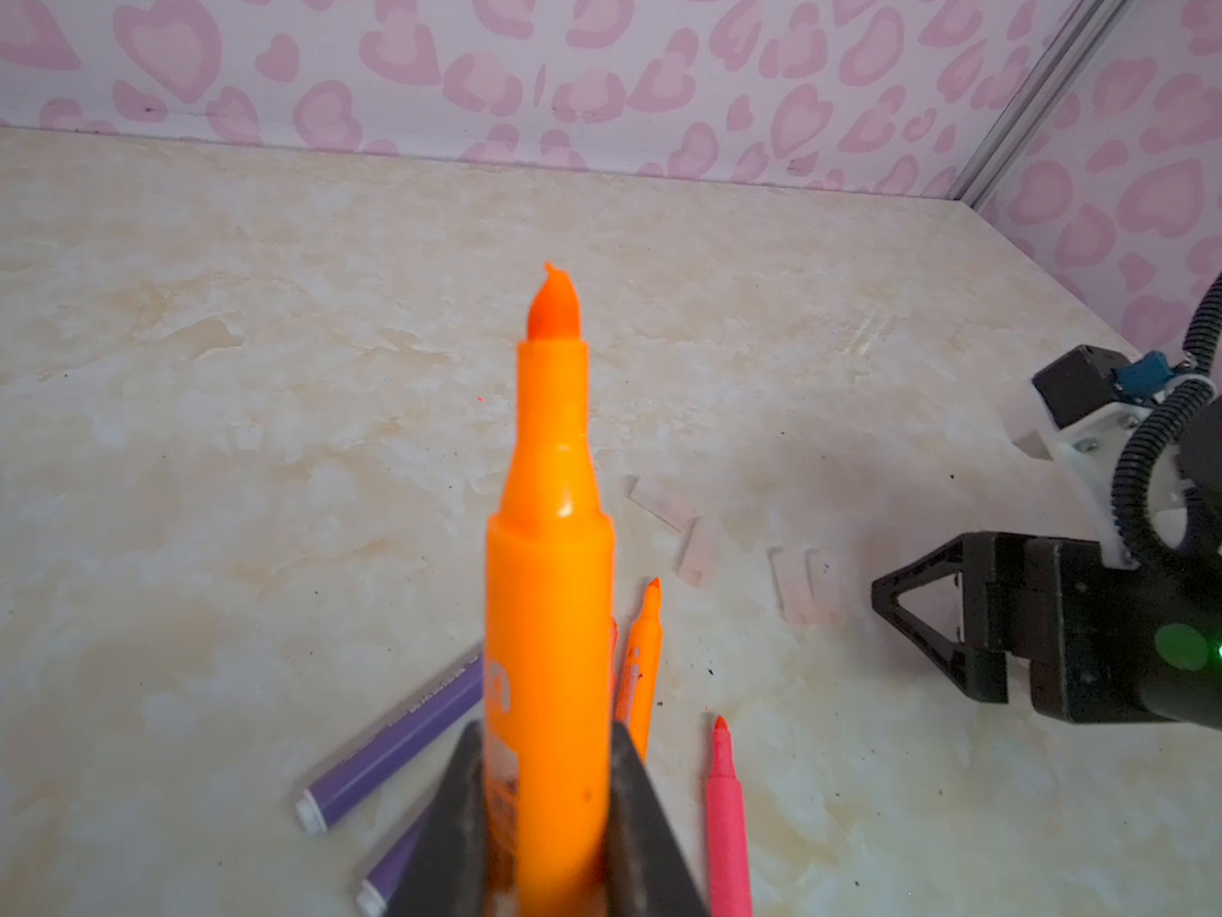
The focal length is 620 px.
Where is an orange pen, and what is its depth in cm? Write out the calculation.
Pixel: (560, 670)
Edges: (486, 609), (610, 611)
Size in pixels = sqrt((610 - 486)^2 + (611 - 609)^2) = 124 px
Real size: about 1.3 cm
Depth = focal length * real size / size in pixels = 620 * 1.3 / 124 = 6.5 cm
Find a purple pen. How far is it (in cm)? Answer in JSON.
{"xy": [450, 697], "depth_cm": 25.2}
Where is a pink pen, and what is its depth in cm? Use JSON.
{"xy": [725, 815], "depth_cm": 24.8}
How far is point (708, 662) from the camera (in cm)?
30.2
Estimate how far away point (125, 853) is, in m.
0.210
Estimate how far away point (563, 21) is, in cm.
54.8
